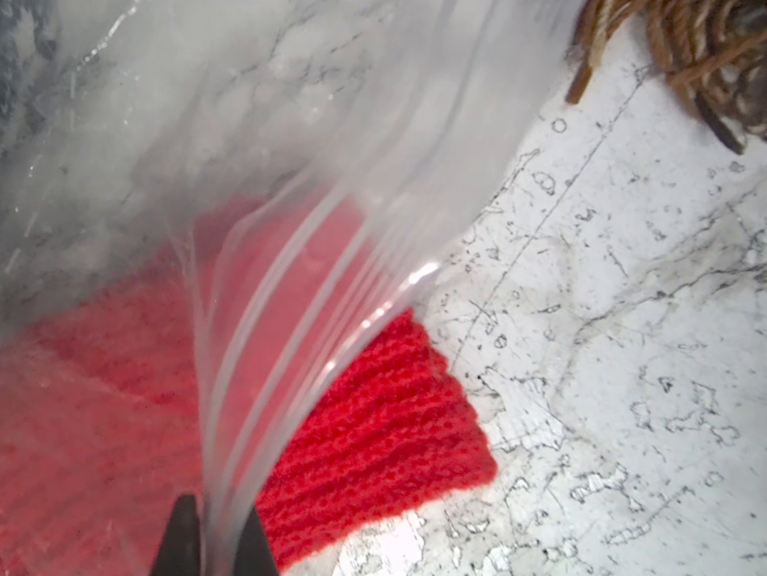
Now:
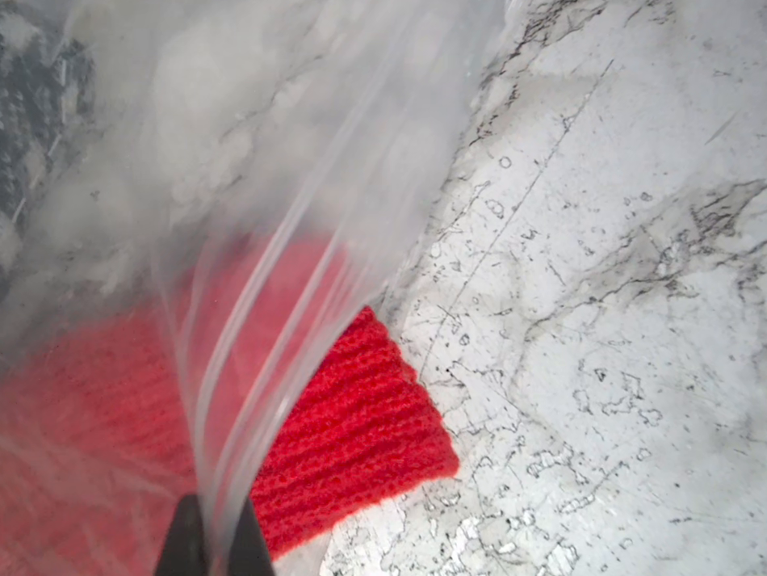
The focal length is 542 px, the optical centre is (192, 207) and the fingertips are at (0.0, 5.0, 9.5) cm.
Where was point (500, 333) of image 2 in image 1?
[544, 334]
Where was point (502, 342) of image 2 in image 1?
[546, 344]
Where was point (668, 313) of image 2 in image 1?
[755, 312]
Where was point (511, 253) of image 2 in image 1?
[562, 237]
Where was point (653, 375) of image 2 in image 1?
[731, 385]
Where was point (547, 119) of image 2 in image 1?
[615, 70]
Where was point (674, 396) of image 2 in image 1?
[756, 411]
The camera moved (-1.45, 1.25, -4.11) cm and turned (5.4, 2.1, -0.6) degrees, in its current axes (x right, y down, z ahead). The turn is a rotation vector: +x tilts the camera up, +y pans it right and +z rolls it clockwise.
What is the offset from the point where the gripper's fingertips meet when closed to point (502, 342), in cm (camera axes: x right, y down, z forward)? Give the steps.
Match in image 1: (546, 344)
Lens distortion: small
With the camera's turn undone = (546, 344) rotated by (-5.4, -2.1, 0.6) degrees = (526, 400)
Shift in y = 400 - 342 = 58 px
Pixels from centre = 400 - 207 = 193 px
Depth = (focal length * move down - pixels from centre * move ahead) / shift = (542 * 1.25 - 193 * (-4.11)) / 58 = (677.5 - (-793.23)) / 58 = 1470.73 / 58 = 25.4 cm
Right of the camera: about 14.6 cm
Down from the camera: about 5.9 cm
Offset = (right, down, depth) - fingertips = (14.6, 5.9, 25.4) - (0.0, 5.0, 9.5) = (14.6, 0.9, 15.9) cm
If I closed now, would that point be between the fingertips? no
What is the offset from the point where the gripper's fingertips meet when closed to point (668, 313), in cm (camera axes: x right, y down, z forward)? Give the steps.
Match in image 1: (755, 312)
Lens distortion: small
With the camera's turn undone = (755, 312) rotated by (-5.4, -2.1, 0.6) degrees = (726, 367)
Shift in x = 726 - 668 = 58 px
Pixels from centre = 726 - 192 = 534 px
Depth = (focal length * move right - pixels from centre * move ahead) / shift = (542 * (-1.45) - 534 * (-4.11)) / 58 = (-785.9 - (-2194.74)) / 58 = 1408.84 / 58 = 24.3 cm
Right of the camera: about 21.4 cm
Down from the camera: about 4.4 cm
Offset = (right, down, depth) - fingertips = (21.4, 4.4, 24.3) - (0.0, 5.0, 9.5) = (21.4, -0.6, 14.8) cm
If I closed now, would that point be between the fingertips? no
